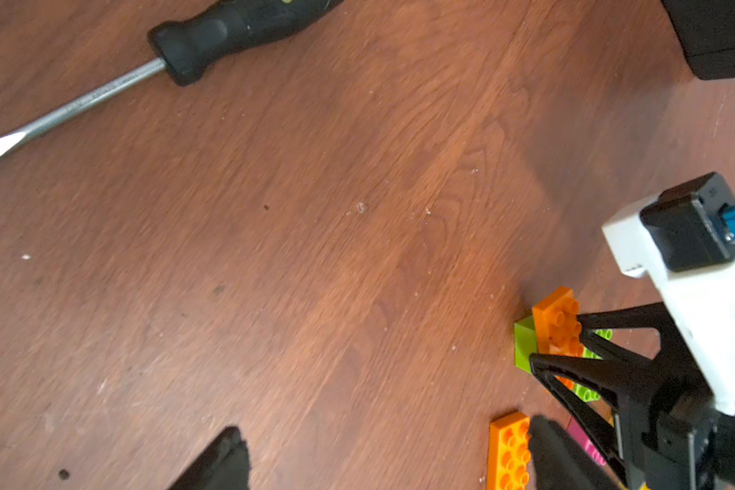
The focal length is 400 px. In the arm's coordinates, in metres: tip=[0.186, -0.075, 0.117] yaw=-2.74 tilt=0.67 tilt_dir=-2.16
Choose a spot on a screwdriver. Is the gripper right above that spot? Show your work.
Screwdriver: at (253, 12)
Where the gripper would land: (262, 293)
Offset right in the image ≈ -0.004 m
Offset up in the image ≈ 0.115 m
Image right, in the arm's axes = (cos(yaw), sin(yaw)) = (cos(-2.74), sin(-2.74)) = (-0.920, -0.391)
Image up, in the arm's axes = (-sin(yaw), cos(yaw)) = (0.391, -0.920)
Move = offset right * image right + offset up * image up = -0.004 * (-0.920, -0.391) + 0.115 * (0.391, -0.920) = (0.049, -0.104) m
Goal = tip + move = (0.186, -0.075) + (0.049, -0.104) = (0.235, -0.179) m
Distance to move = sqrt(0.049^2 + (-0.104)^2) = 0.115 m
Lined up (within 0.02 m)? 0.115 >= 0.02, so no
